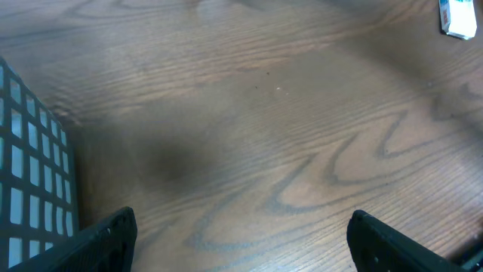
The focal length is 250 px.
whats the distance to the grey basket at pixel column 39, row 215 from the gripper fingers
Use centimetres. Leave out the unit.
20.2
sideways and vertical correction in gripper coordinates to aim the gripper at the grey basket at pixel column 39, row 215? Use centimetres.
16.9 left, 7.6 down
